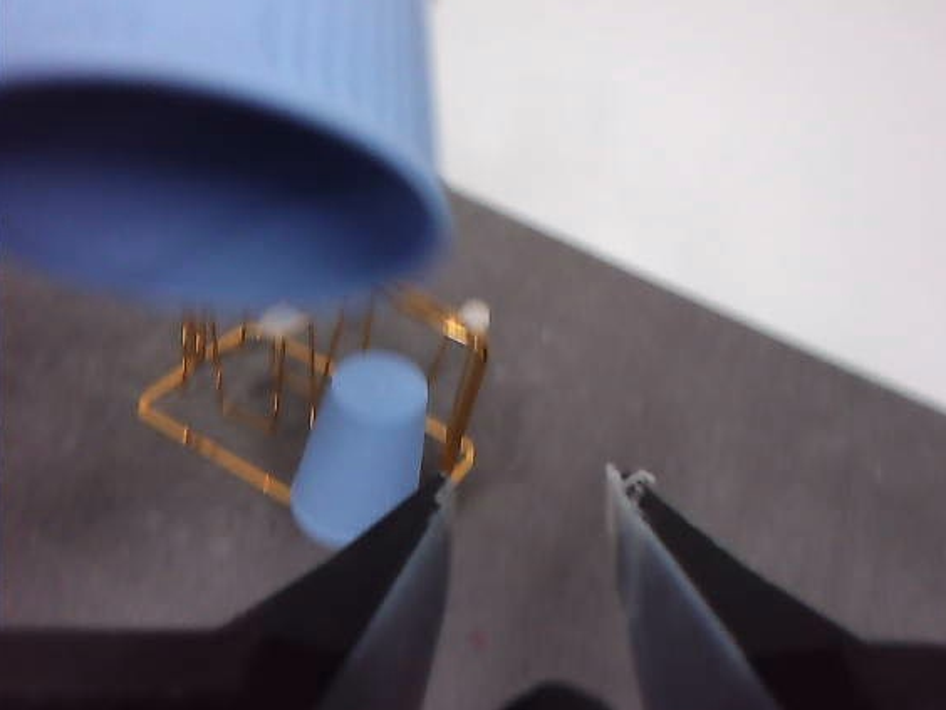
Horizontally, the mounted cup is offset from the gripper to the left.
